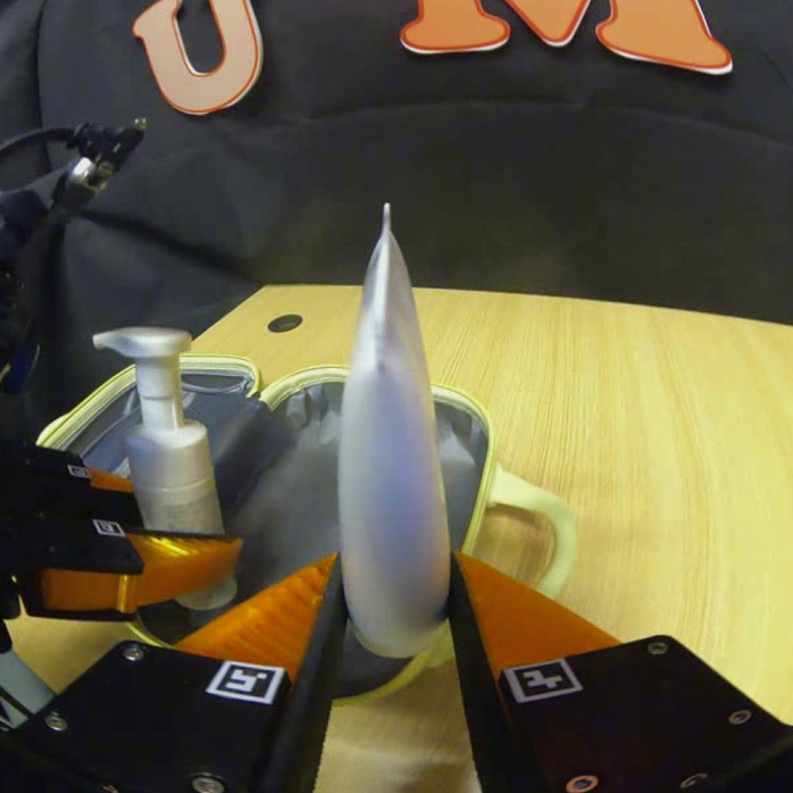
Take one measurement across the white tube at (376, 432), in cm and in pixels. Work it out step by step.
True size ≈ 2.5 cm
Endpoints: (340, 434), (434, 429)
Apparent size = √((434 − 340)² + (434 − 429)²) = 94 px
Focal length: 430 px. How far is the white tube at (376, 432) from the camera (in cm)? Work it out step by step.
Distance = focal length × true size / apparent size = 430 × 2.5 / 94 = 11.4 cm
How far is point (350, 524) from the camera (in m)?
0.110
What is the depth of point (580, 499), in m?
0.319
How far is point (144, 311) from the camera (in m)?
0.728
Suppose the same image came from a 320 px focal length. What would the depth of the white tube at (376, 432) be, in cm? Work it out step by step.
Distance = focal length × true size / apparent size = 320 × 2.5 / 94 = 8.5 cm
